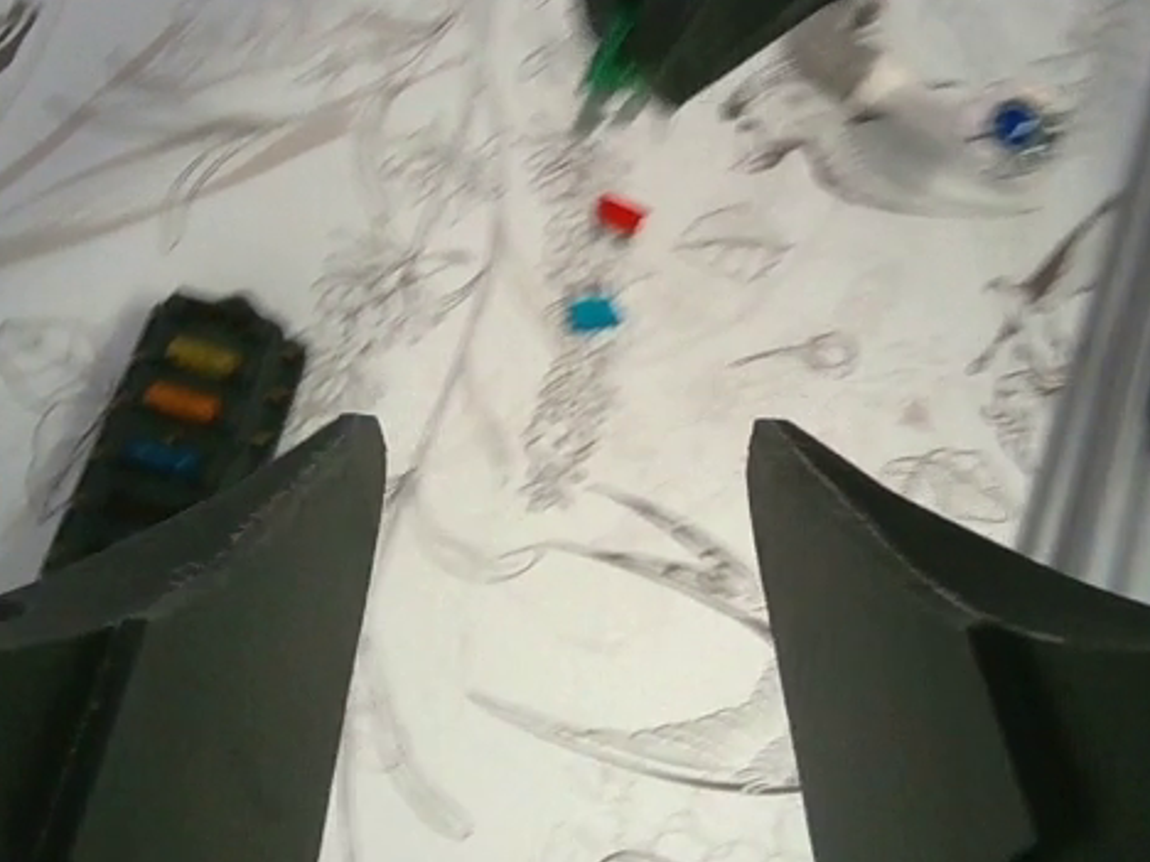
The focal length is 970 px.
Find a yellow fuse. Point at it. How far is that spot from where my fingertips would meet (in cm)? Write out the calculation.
Where the fingertips would meet: at (533, 436), depth ≈ 15.0 cm
Yellow fuse: at (210, 359), depth ≈ 28.4 cm
Ahead = object depth − fingertip depth = 28.4 − 15.0 = 13.4 cm
Right of the fingertips ≈ -10.1 cm
Down from the fingertips ≈ -0.6 cm
Total distance = √(ahead² + right² + down²) = √(13.4² + (-10.1)² + (-0.6)²) = 16.8 cm
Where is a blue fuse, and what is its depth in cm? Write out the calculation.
Location: (160, 458)
Edges: (123, 449), (200, 467)
Apparent span = √((200 − 123)² + (467 − 449)²) = 79 px
Physical span ≈ 2.2 cm
Distance from the camera = focal length × physical span / apparent span = 970 × 2.2 / 79 = 27.0 cm
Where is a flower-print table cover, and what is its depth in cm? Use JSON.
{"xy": [170, 8], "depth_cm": 36.9}
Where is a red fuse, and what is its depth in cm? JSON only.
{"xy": [618, 217], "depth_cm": 38.1}
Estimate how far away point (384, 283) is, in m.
0.348
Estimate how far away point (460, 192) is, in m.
0.370
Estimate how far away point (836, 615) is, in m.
0.099
